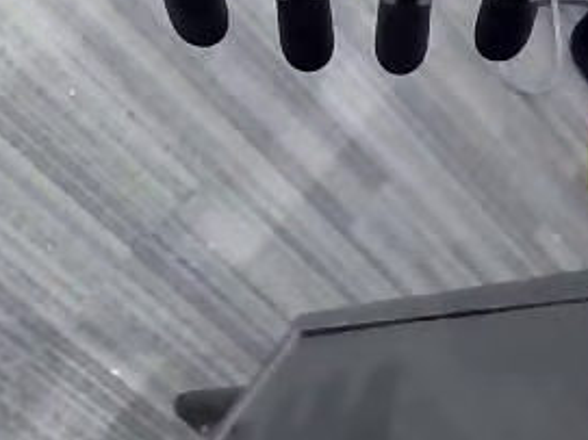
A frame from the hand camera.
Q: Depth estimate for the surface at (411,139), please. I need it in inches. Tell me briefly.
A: Roughly 31.0 inches from the viewpoint.
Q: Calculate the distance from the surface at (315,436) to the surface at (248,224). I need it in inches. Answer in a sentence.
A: The distance is about 15.1 inches.
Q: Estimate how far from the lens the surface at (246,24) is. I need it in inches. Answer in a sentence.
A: The camera is 28.5 inches from the surface at (246,24).
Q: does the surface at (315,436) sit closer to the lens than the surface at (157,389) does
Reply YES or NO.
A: YES.
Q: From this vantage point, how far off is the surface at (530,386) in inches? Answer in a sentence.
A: The surface at (530,386) sits about 9.4 inches away.
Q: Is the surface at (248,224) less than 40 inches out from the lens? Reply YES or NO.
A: YES.
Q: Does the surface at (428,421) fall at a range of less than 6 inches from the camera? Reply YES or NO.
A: NO.
